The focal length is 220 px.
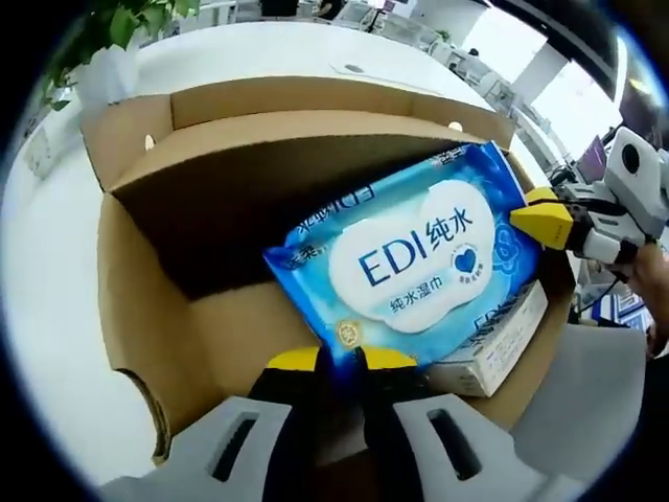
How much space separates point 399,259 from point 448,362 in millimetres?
69

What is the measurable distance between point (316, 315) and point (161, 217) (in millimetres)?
91

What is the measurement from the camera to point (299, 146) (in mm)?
80

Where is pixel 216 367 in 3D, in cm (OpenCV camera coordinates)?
(-7.6, 7.2, 10.4)

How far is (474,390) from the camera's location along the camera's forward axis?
0.090 metres

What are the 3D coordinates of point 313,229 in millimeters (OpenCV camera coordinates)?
(-15, -10, 112)

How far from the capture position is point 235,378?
4.19 inches

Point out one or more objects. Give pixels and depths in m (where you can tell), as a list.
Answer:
- white carton (483,355): 0.092 m
- brown cardboard shoe box (146,314)

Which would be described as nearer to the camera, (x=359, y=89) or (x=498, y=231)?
(x=498, y=231)

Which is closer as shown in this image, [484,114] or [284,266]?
[284,266]

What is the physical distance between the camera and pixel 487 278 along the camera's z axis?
0.117 m

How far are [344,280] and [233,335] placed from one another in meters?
0.077

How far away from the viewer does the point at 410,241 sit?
4.53 inches

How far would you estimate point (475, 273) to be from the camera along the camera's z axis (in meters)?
0.116

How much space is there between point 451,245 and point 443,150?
0.198 ft

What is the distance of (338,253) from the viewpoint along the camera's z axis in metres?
0.115

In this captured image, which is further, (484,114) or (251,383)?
(484,114)

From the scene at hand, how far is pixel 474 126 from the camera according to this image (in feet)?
0.610
